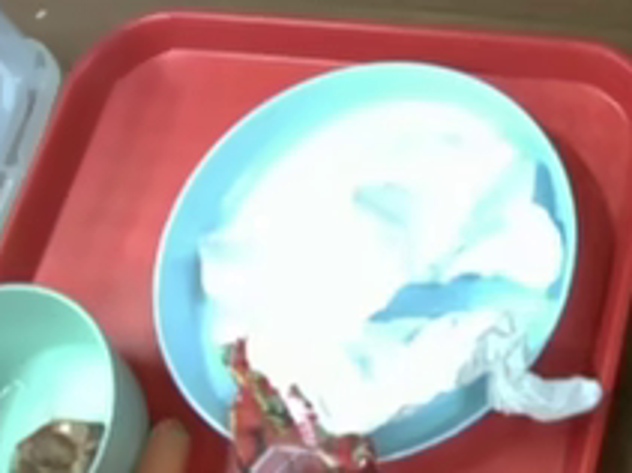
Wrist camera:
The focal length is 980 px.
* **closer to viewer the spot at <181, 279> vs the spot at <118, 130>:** The spot at <181, 279>
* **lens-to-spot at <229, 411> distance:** 0.402 m
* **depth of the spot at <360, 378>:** 0.375 m
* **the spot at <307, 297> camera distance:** 0.390 m
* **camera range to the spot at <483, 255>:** 0.393 m
